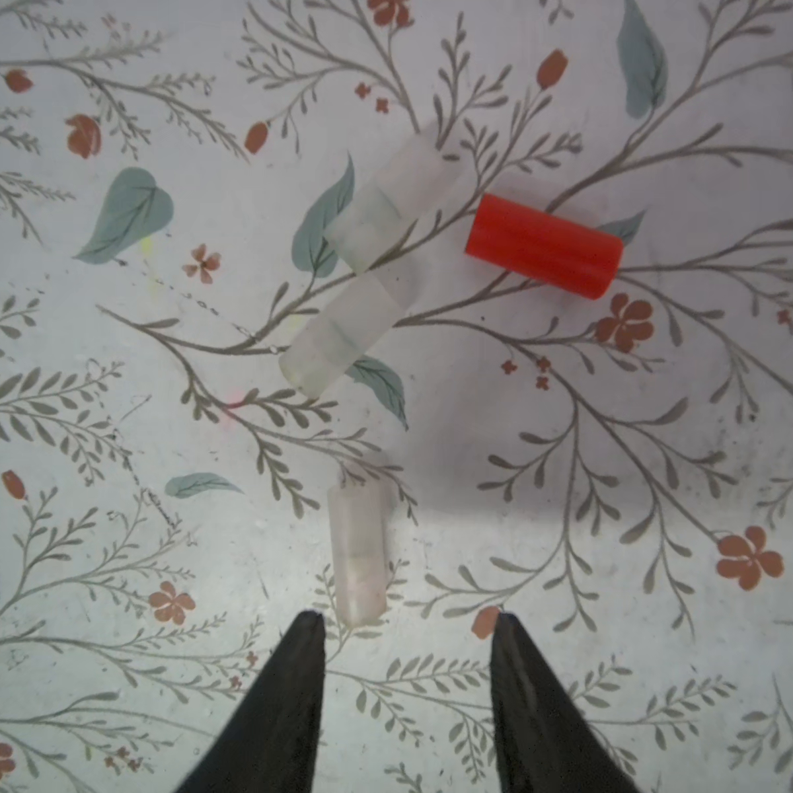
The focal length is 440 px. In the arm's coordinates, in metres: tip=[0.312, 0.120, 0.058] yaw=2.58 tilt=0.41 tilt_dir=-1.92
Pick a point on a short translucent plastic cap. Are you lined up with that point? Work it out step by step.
Short translucent plastic cap: pixel (359, 549)
Going straight down, the gripper lands at: (415, 548)
Gap right in the picture ≈ -0.017 m
Gap up in the picture ≈ 0.001 m
Picture right, in the arm's axes = (cos(yaw), sin(yaw)) = (cos(2.58), sin(2.58)) = (-0.846, 0.533)
Picture up, in the arm's axes = (-sin(yaw), cos(yaw)) = (-0.533, -0.846)
Move = gap right * picture right + gap up * picture up = -0.017 * (-0.846, 0.533) + 0.001 * (-0.533, -0.846) = (0.014, -0.010) m
New position = tip + move = (0.312, 0.120) + (0.014, -0.010) = (0.326, 0.110) m
Length of the move = sqrt(0.014^2 + (-0.010)^2) = 0.017 m
Lined up (within 0.02 m)? 0.017 < 0.02, so yes
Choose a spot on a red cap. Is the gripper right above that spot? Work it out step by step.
Red cap: pixel (542, 243)
Going straight down, the gripper lands at: (415, 548)
Gap right in the picture ≈ 0.034 m
Gap up in the picture ≈ 0.083 m
Picture right, in the arm's axes = (cos(yaw), sin(yaw)) = (cos(2.58), sin(2.58)) = (-0.846, 0.533)
Picture up, in the arm's axes = (-sin(yaw), cos(yaw)) = (-0.533, -0.846)
Move = gap right * picture right + gap up * picture up = 0.034 * (-0.846, 0.533) + 0.083 * (-0.533, -0.846) = (-0.073, -0.052) m
New position = tip + move = (0.312, 0.120) + (-0.073, -0.052) = (0.239, 0.068) m
Length of the move = sqrt((-0.073)^2 + (-0.052)^2) = 0.090 m
Lined up (within 0.02 m)? 0.090 >= 0.02, so no
